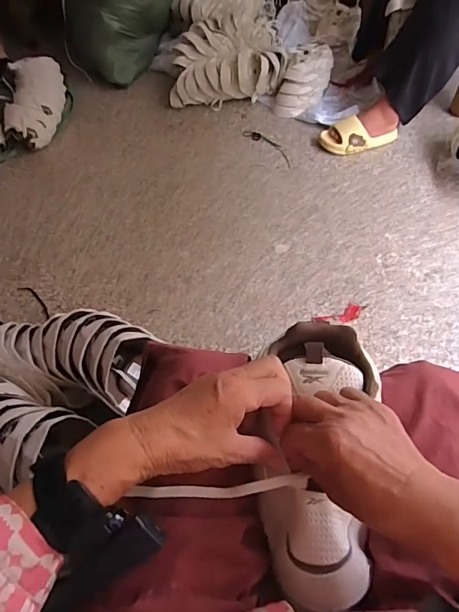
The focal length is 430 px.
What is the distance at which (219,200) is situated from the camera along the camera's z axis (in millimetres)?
1208

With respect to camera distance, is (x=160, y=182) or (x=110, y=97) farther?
(x=110, y=97)

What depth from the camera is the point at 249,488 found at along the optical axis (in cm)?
35.5

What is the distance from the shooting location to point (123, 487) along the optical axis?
0.947 ft

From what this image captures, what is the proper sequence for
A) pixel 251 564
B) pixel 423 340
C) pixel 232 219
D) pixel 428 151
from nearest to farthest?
1. pixel 251 564
2. pixel 423 340
3. pixel 232 219
4. pixel 428 151

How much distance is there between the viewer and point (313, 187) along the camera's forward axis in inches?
48.68

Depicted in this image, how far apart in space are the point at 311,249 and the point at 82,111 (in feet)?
3.171

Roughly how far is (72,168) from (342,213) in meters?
0.814

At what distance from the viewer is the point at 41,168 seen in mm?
1291

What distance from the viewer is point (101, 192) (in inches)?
48.61

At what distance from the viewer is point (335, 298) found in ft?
3.311

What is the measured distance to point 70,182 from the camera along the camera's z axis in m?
1.253

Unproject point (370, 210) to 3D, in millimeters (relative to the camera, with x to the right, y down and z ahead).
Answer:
(389, -263, 1177)

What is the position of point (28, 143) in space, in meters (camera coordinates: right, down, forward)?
(-0.616, -0.499, 1.310)

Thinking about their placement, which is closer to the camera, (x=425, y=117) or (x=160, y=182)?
(x=160, y=182)

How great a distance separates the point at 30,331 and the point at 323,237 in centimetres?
72.8

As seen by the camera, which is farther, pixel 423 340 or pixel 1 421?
pixel 423 340

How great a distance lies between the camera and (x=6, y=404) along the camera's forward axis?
729 mm

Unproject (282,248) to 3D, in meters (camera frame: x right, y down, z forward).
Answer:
(0.135, -0.148, 1.099)

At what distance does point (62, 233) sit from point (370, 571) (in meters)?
1.059

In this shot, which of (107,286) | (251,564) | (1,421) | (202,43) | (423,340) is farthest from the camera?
(202,43)

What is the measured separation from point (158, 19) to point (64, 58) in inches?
15.07

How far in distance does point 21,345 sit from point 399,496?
730 millimetres
